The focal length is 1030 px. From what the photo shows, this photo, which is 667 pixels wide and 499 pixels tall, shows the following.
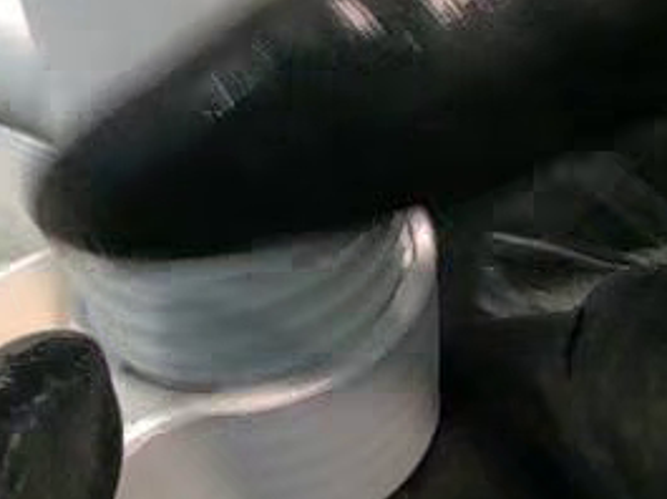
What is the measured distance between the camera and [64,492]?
0.079 m

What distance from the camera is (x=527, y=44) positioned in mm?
85

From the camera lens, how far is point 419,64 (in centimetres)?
8.4

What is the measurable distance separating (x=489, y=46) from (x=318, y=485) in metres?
0.074

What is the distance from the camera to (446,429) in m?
0.158

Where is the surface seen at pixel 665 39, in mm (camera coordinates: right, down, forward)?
(28, -18, 88)

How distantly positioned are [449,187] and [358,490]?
0.212ft

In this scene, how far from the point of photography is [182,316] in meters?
0.119

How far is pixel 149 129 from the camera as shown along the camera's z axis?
8.7cm

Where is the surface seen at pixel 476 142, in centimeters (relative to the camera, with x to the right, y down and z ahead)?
(1.2, -0.9, 8.8)

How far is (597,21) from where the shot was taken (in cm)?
8.6

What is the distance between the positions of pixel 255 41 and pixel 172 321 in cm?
4.5

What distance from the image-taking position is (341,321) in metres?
0.126

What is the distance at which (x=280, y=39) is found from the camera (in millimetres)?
84

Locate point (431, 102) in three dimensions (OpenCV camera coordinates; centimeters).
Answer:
(0.8, -1.2, 8.5)
